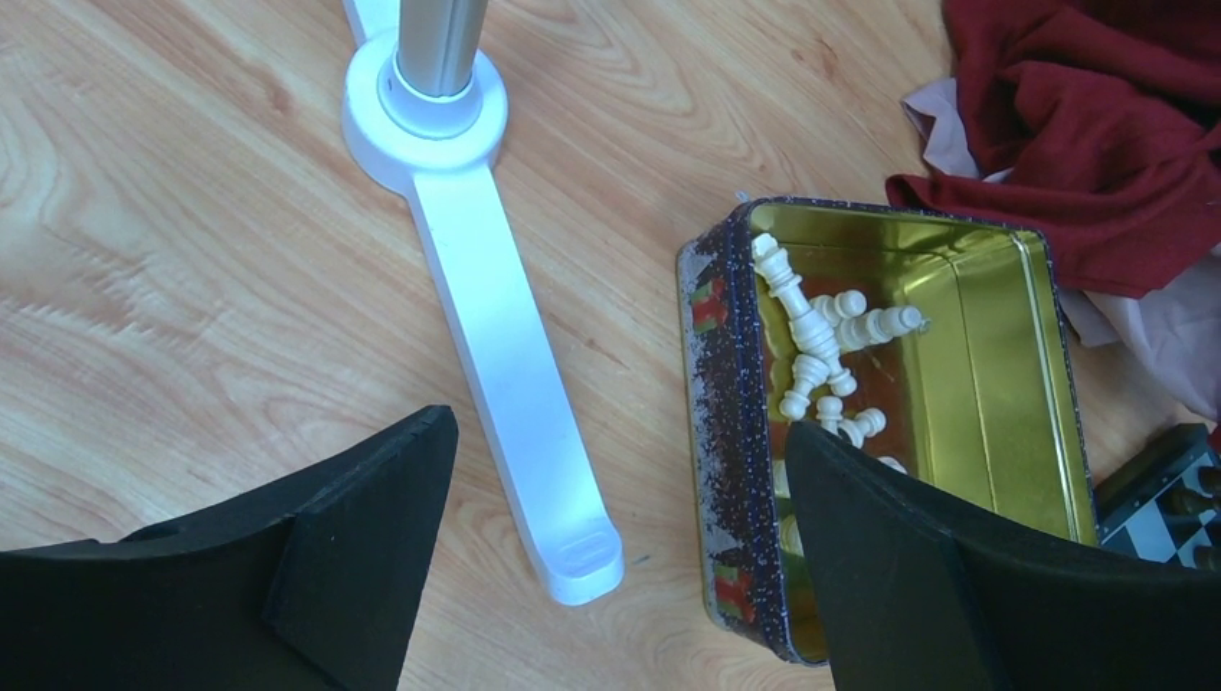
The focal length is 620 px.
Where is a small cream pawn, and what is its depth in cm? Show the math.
Pixel: (811, 370)
Edges: (789, 419), (815, 358)
Span in the image = √((815 − 789)² + (419 − 358)²) = 66 px
Physical span ≈ 2.9 cm
Depth = focal length × physical span / span in the image = 620 × 2.9 / 66 = 27.2 cm
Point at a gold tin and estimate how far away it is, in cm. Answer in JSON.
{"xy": [968, 382], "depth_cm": 32.6}
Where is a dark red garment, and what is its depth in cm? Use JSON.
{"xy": [1087, 75], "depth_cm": 30.2}
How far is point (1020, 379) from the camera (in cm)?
30.2
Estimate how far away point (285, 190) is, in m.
0.224
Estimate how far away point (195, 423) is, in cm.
20.1
